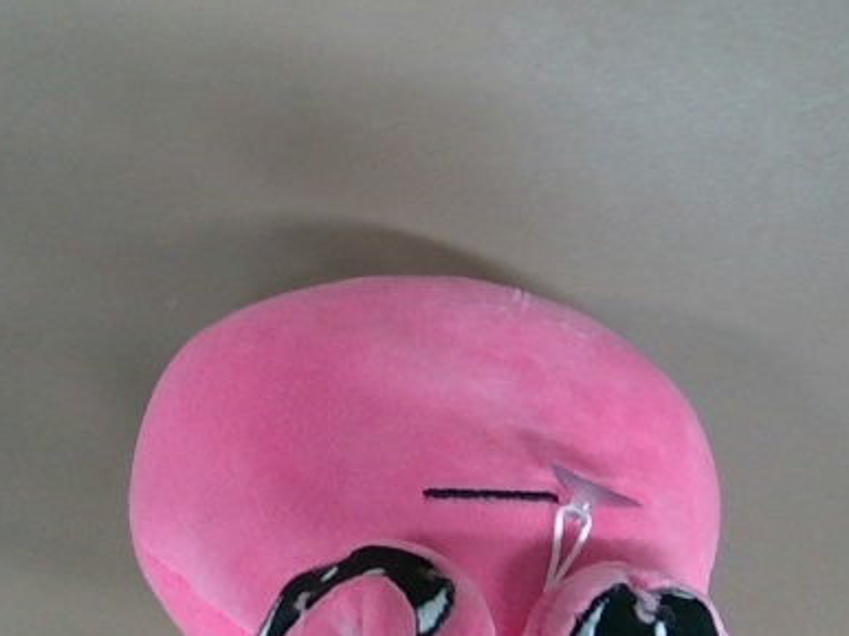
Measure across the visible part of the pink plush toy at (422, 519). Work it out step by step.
Physical size ≈ 15.8 cm
Edges: (134, 465), (709, 574)
Size in pixels = √((709 - 134)² + (574 - 465)²) = 585 px
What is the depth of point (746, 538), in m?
0.39
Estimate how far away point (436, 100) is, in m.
0.34
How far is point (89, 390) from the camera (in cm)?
39.2
